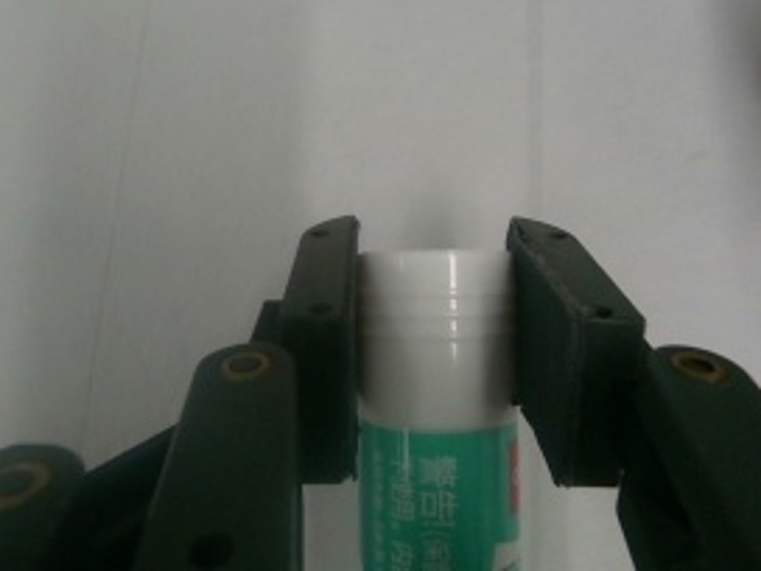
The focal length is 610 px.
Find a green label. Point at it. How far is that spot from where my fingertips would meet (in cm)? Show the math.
Where the fingertips would meet: at (427, 270), depth ≈ 11.2 cm
Green label: at (440, 488), depth ≈ 8.6 cm
Forward = object depth - fingertip depth = 8.6 - 11.2 = -2.6 cm
Right of the fingertips ≈ 0.0 cm
Down from the fingertips ≈ 2.9 cm
Straight-line distance = √(forward² + right² + down²) = √((-2.6)² + 0.0² + 2.9²) = 3.9 cm
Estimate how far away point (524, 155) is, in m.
0.14
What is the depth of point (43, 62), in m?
0.14
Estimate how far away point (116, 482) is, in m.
0.06
